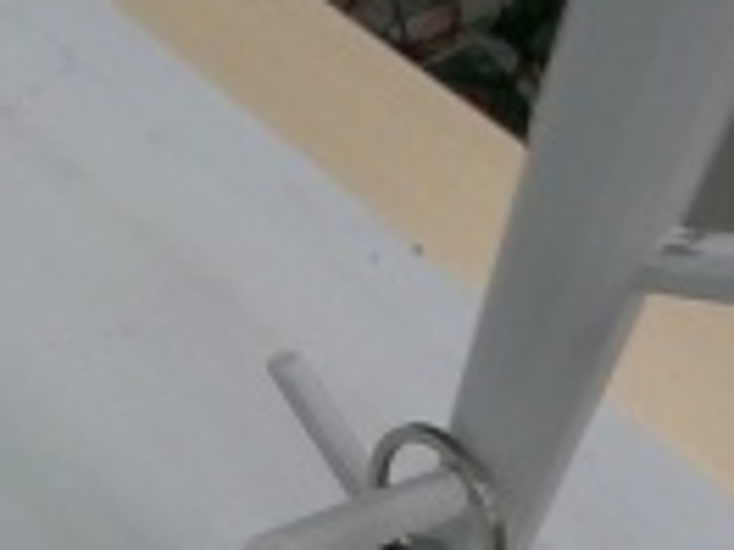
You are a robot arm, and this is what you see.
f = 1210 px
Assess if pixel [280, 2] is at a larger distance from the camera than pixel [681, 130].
yep
